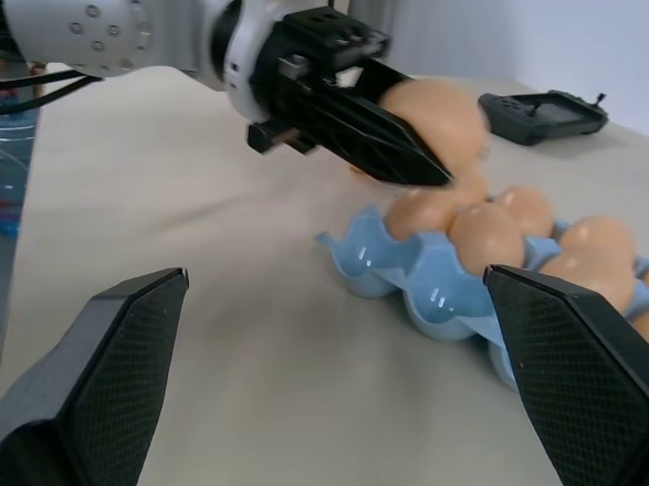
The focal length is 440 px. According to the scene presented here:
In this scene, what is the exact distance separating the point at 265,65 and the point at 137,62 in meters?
0.073

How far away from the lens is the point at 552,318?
0.076 m

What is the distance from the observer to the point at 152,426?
0.081 m

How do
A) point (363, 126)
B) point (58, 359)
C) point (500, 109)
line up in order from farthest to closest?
point (500, 109) → point (363, 126) → point (58, 359)

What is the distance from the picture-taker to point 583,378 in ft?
0.223

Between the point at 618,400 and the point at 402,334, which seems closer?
the point at 618,400

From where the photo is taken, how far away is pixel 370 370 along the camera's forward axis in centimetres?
20.9

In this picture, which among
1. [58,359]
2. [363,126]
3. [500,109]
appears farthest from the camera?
[500,109]

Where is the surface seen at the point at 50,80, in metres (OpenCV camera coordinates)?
(-0.160, -0.096, 0.249)

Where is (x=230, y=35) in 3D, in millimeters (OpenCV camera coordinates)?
(-45, -100, 207)

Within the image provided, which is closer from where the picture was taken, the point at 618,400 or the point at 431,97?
the point at 618,400

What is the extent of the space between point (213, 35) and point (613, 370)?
218 millimetres

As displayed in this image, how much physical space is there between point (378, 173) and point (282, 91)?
59mm

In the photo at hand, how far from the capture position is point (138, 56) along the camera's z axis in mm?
217

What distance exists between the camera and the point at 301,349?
0.698ft

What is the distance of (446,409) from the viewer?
0.196 metres

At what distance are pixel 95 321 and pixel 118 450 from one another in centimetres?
2.1

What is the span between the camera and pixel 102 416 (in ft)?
0.205

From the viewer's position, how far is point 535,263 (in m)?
0.222

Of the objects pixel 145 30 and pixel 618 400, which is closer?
pixel 618 400

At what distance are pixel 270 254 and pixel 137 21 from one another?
0.143m

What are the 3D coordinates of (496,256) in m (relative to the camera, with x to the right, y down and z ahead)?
(0.084, 0.007, 0.213)

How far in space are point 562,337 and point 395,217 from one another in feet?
0.542
